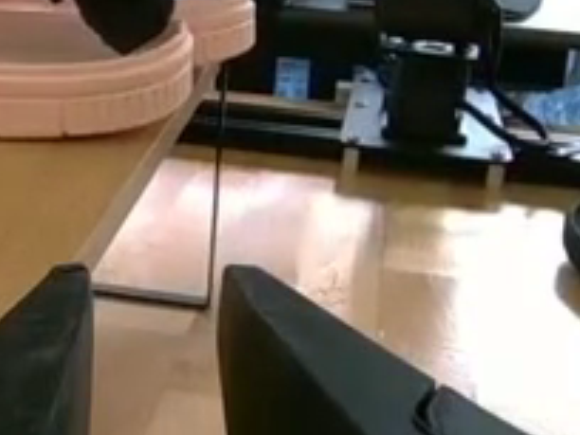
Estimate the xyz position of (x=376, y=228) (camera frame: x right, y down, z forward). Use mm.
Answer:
(56, 7, 664)

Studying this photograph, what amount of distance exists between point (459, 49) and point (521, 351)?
301 millimetres

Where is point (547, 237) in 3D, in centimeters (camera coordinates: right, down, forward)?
(16.8, 1.2, 68.0)

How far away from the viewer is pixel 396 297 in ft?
1.86

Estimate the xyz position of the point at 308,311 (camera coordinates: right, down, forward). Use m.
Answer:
(0.001, 0.009, 0.096)

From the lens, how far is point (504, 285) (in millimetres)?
596

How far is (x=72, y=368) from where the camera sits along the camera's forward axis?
79 mm

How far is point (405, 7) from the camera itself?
2.327 ft

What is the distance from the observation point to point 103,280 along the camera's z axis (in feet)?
1.77

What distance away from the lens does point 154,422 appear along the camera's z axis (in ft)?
1.38

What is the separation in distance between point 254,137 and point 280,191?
0.12 metres

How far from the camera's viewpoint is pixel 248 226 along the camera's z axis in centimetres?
64.4

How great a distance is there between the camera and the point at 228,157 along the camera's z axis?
2.536 ft

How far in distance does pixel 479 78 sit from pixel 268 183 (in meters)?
0.19

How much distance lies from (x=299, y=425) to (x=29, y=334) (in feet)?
0.08

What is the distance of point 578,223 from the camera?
0.66 metres

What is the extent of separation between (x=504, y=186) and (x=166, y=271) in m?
0.32
